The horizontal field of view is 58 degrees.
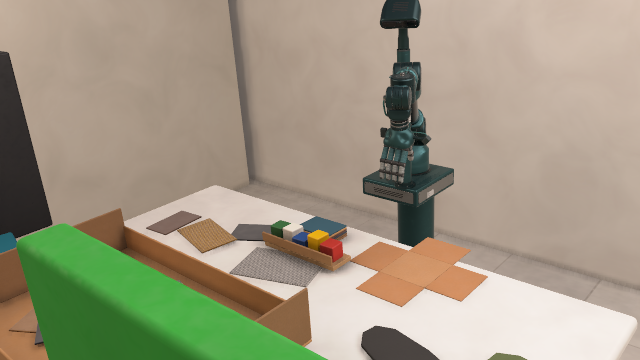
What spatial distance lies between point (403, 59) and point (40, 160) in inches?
94.11

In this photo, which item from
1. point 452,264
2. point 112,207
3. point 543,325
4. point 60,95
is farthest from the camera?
point 112,207

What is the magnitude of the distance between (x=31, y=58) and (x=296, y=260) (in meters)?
2.253

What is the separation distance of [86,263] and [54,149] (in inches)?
114.49

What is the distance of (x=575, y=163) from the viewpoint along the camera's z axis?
3028mm

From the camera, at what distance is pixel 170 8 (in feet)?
12.913

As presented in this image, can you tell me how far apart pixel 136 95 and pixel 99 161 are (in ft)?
1.658

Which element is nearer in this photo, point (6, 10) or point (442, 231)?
point (6, 10)

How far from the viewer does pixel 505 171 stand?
3.313 m

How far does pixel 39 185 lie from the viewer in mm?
2429

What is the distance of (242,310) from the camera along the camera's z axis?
1.701m

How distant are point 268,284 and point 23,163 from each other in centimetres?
120.5

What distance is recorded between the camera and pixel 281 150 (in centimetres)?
456.2

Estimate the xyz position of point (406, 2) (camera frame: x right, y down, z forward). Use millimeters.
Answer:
(323, -662, 2146)

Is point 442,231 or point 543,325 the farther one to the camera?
point 442,231

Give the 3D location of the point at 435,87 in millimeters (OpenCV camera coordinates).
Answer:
(693, -555, 3448)

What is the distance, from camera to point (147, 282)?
0.853 meters

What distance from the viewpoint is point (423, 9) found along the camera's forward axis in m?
3.339

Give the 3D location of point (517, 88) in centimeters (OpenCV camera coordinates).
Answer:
(106.8, -49.5, 311.1)

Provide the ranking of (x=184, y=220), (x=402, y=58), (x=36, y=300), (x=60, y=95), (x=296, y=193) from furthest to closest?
(x=296, y=193) → (x=60, y=95) → (x=184, y=220) → (x=402, y=58) → (x=36, y=300)

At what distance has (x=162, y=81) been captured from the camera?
4.000 m

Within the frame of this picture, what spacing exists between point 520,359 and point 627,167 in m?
1.786

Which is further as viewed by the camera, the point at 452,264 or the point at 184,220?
the point at 184,220
